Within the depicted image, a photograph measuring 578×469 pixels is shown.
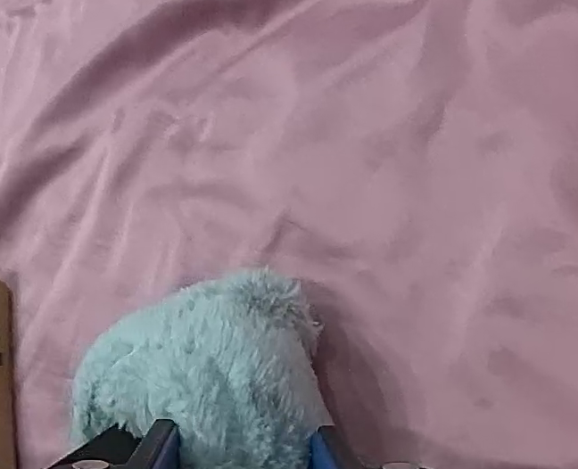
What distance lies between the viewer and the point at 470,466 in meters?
0.150

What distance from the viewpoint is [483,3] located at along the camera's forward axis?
0.192 metres

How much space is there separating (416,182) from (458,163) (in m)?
0.014

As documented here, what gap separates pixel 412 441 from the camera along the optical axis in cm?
16.4

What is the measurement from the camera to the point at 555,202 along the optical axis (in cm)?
16.2

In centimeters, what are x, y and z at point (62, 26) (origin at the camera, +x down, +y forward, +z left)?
(-13.5, 39.4, 14.2)

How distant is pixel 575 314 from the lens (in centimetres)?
14.9

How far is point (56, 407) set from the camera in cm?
27.2

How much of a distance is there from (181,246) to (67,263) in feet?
0.268

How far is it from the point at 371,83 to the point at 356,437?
11.1cm

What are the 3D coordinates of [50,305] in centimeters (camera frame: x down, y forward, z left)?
(3.3, 29.7, 11.2)

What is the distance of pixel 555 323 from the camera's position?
15.2 centimetres

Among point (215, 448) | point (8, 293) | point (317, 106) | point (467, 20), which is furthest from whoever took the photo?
point (8, 293)

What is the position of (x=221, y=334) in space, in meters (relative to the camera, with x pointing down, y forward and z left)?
(0.021, 0.139, 0.014)

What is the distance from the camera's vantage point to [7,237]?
13.79 inches

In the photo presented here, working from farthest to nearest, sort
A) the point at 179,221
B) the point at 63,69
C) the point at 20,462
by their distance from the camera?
the point at 63,69 → the point at 20,462 → the point at 179,221

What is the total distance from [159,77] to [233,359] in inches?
7.31

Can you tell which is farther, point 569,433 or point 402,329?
point 402,329

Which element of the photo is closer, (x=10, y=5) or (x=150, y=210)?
(x=150, y=210)

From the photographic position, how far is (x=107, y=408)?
14.1 centimetres

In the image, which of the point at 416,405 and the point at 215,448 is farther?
the point at 416,405

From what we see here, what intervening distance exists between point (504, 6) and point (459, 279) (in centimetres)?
8.5

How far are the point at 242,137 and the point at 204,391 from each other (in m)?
0.129
